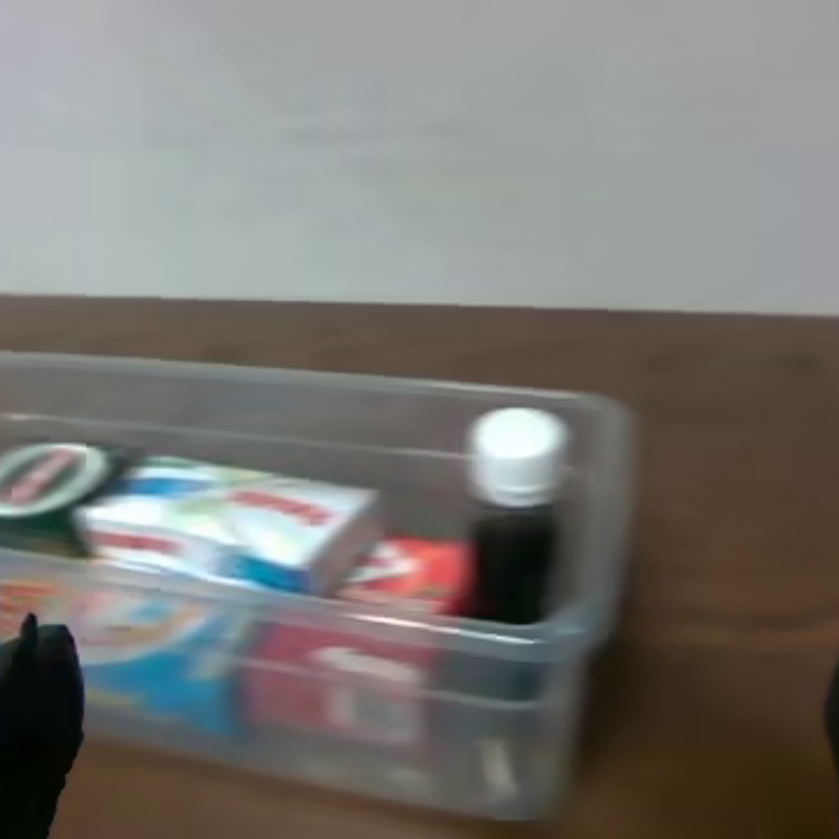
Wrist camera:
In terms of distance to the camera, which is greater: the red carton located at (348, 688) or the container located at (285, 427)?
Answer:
the container
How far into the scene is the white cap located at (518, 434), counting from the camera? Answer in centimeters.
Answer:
roughly 24.4 cm
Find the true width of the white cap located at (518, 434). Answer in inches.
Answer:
roughly 1.1 in
